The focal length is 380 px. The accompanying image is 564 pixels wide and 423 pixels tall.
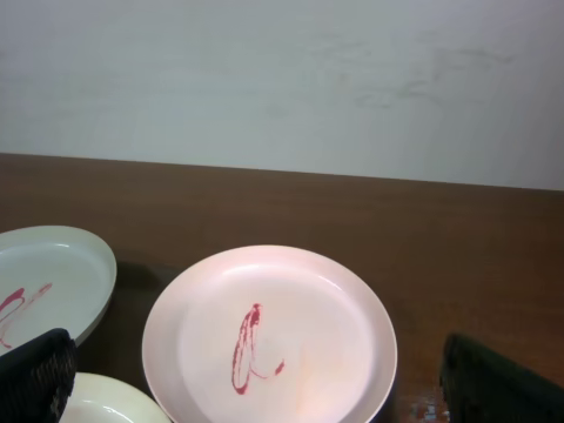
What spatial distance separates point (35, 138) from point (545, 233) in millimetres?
813

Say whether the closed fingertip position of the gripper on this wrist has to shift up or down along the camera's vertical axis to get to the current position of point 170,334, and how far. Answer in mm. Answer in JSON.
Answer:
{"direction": "down", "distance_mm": 66}

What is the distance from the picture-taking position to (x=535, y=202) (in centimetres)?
58.7

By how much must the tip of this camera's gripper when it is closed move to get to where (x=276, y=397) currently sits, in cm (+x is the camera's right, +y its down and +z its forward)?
(0.3, 10.0, 18.1)

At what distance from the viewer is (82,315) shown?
1.066 ft

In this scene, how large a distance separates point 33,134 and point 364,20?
590 millimetres

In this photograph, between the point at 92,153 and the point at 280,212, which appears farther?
the point at 92,153

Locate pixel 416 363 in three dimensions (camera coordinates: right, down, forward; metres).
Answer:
(0.108, 0.122, 0.314)

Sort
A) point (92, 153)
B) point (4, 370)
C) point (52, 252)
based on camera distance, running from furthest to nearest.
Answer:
point (92, 153) > point (52, 252) > point (4, 370)

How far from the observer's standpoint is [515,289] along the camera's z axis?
1.330 ft

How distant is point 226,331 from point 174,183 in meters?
0.339

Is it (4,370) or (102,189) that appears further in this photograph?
(102,189)

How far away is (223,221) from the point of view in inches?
19.71

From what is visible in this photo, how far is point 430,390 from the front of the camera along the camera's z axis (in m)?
0.293

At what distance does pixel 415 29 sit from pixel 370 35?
0.195ft

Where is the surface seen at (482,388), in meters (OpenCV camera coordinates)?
(0.041, 0.036, 0.081)

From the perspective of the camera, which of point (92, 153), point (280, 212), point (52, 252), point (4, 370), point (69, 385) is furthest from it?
point (92, 153)

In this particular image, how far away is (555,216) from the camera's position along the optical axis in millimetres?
548

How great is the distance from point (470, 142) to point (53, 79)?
2.221ft

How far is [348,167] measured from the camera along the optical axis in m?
0.638

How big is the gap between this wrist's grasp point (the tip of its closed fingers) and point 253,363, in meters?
0.222

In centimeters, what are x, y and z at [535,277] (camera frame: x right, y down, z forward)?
(26.9, 7.1, 42.4)

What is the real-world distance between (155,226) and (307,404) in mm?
303

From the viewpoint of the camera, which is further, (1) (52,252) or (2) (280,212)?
(2) (280,212)

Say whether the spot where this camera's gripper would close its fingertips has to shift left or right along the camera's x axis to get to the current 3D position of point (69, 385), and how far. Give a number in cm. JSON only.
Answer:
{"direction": "left", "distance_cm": 4.6}

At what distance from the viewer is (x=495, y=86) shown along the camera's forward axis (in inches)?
22.05

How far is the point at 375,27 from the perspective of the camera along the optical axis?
0.534 metres
